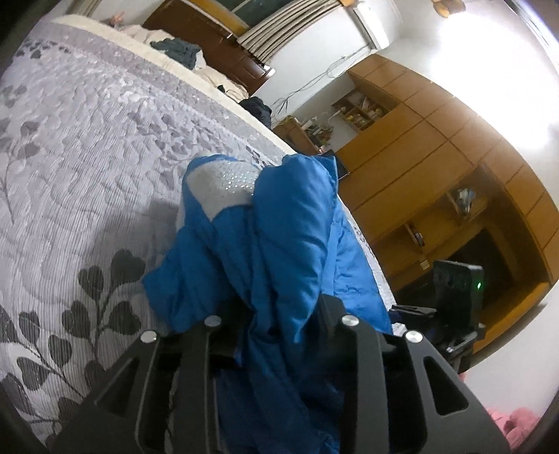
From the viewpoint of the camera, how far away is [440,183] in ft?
4.860

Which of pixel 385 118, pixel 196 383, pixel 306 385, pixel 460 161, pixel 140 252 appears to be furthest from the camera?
pixel 385 118

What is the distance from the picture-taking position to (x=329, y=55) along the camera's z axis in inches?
89.49

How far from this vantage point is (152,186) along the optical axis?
174 millimetres

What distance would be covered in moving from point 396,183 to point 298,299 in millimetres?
2044

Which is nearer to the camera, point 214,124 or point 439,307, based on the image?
point 439,307

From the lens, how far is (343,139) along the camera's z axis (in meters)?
2.967

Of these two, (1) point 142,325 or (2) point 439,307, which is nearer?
(1) point 142,325

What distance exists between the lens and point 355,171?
2079 mm

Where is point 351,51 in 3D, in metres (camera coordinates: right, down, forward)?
(1.055, -2.677, 2.257)

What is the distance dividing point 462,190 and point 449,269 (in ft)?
6.212

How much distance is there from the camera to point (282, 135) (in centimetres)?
292.0

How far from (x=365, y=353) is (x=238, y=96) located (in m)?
2.557

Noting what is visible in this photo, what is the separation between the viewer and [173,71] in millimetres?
370

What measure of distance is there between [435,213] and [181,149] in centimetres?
205.6

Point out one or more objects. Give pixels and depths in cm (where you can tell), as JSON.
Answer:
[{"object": "wooden wardrobe wall", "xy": [437, 149], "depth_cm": 153.4}, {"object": "bright blue puffer jacket", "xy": [293, 238], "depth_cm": 9.3}, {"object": "green light", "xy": [479, 286]}]

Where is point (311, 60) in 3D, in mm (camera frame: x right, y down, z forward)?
(421, -2379, 2314)

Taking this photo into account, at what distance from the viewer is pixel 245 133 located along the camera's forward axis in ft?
1.544
